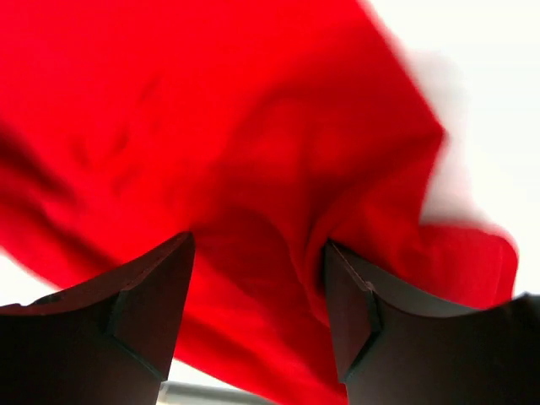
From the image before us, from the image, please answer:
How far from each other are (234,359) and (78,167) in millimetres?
136

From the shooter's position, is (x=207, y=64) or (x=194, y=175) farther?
(x=194, y=175)

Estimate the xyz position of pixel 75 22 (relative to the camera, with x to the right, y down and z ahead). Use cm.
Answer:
(-6.9, -6.5, 11.5)

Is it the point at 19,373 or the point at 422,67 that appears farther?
the point at 422,67

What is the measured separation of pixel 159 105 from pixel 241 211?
5.4 centimetres

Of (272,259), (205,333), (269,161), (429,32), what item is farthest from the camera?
(205,333)

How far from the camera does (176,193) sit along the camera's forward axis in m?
0.151

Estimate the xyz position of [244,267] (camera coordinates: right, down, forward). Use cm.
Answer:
(-1.3, 2.9, 16.1)

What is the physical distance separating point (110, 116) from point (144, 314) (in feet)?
0.282

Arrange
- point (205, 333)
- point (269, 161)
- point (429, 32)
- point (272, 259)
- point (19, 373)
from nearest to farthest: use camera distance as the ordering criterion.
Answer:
point (19, 373) < point (429, 32) < point (269, 161) < point (272, 259) < point (205, 333)

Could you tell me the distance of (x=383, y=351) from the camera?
2.85 inches

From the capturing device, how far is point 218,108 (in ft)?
0.414

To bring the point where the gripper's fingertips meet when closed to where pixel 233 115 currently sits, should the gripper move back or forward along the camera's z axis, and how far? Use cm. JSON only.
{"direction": "back", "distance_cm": 2.4}

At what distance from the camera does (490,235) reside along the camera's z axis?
0.134 m

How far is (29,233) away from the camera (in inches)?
6.84

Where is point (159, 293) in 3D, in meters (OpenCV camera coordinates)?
(-0.036, 0.028, 0.107)

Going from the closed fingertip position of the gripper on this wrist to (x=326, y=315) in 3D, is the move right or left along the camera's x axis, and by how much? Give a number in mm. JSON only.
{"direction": "right", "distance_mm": 33}

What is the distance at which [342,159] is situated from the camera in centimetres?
12.5

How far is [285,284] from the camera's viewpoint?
0.523 ft

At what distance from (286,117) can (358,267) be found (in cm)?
5.9

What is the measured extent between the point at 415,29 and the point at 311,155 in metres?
0.053

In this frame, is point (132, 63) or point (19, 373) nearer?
point (19, 373)

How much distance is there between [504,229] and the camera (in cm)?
13.6

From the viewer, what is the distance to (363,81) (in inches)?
4.36

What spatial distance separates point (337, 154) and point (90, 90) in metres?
0.101

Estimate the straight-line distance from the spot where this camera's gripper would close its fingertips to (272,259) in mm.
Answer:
13

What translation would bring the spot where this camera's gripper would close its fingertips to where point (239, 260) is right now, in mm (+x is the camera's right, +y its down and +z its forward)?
(-9, 9, 10)
